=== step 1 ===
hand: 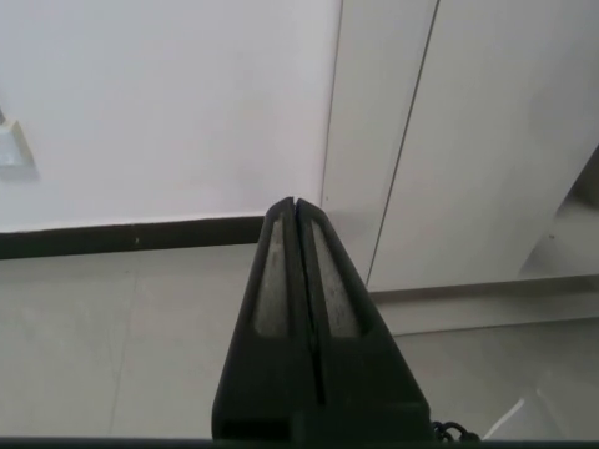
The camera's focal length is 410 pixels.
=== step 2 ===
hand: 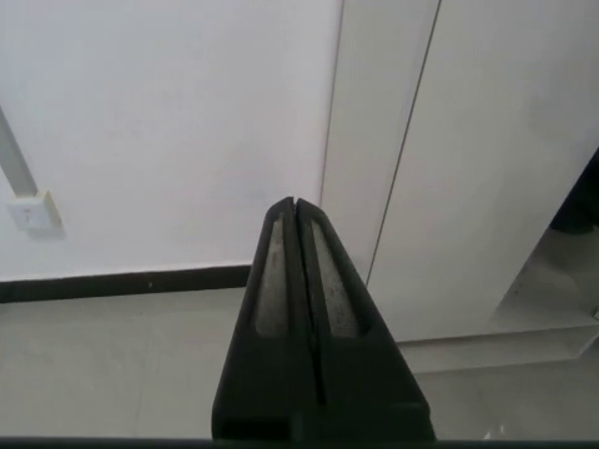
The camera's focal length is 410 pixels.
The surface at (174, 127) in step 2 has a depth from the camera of 57.2 cm.
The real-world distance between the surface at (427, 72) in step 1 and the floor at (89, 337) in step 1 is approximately 53.3 cm.
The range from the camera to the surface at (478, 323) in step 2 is 64.7 cm.
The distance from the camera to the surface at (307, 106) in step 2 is 59.0 cm.
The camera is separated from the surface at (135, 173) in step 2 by 60.2 cm.
